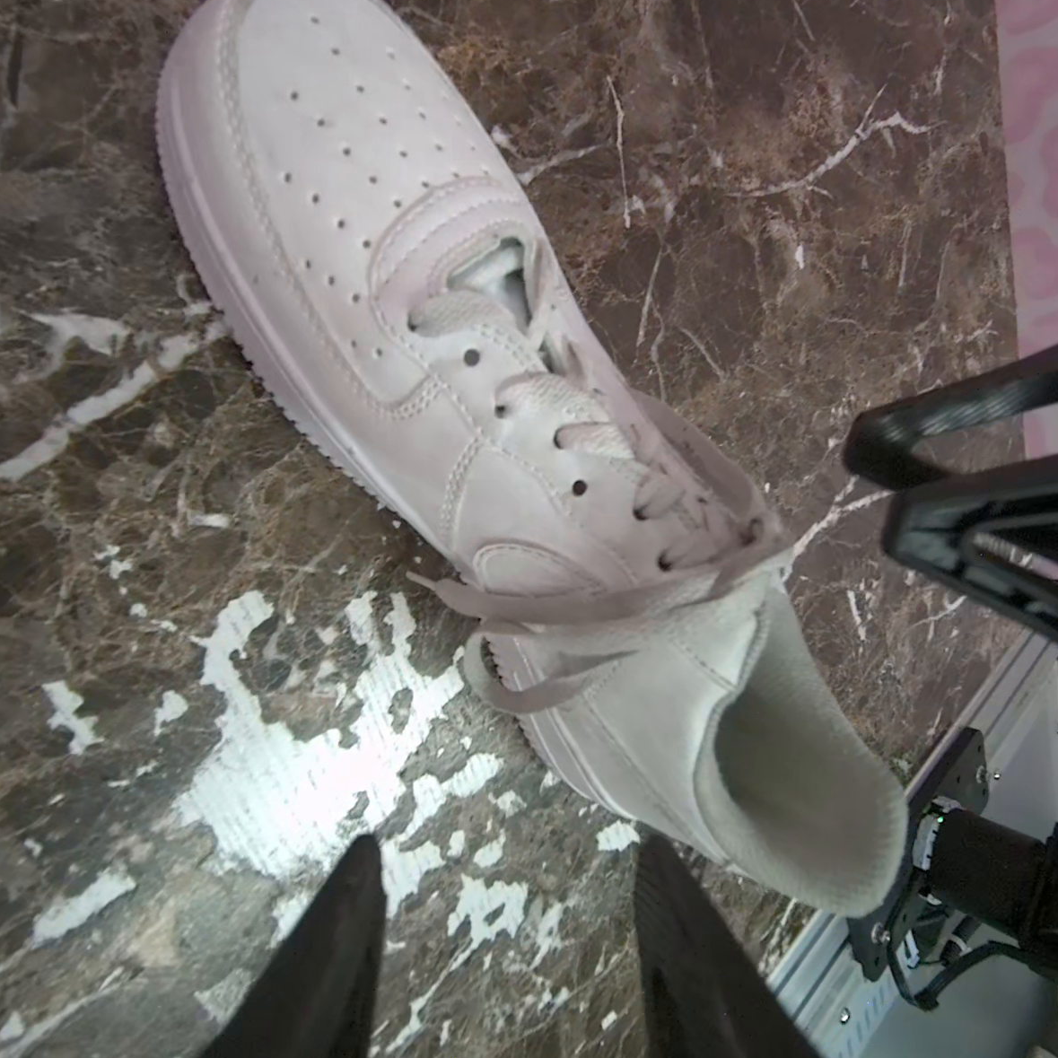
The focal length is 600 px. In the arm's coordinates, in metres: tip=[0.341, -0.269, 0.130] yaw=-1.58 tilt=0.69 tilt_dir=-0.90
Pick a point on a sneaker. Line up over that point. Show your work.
Sneaker: at (364, 235)
Spot straight below the gripper: (294, 675)
Offset right in the image ~ 0.002 m
Offset up in the image ~ 0.111 m
Image right, in the arm's axes = (cos(yaw), sin(yaw)) = (cos(-1.58), sin(-1.58)) = (-0.009, -1.000)
Image up, in the arm's axes = (-sin(yaw), cos(yaw)) = (1.000, -0.009)
Move = offset right * image right + offset up * image up = 0.002 * (-0.009, -1.000) + 0.111 * (1.000, -0.009) = (0.111, -0.003) m
Goal = tip + move = (0.341, -0.269) + (0.111, -0.003) = (0.452, -0.272) m
Length of the move = sqrt(0.111**2 + (-0.003)**2) = 0.111 m
Lined up already (within 0.02 m)? 0.111 >= 0.02, so no
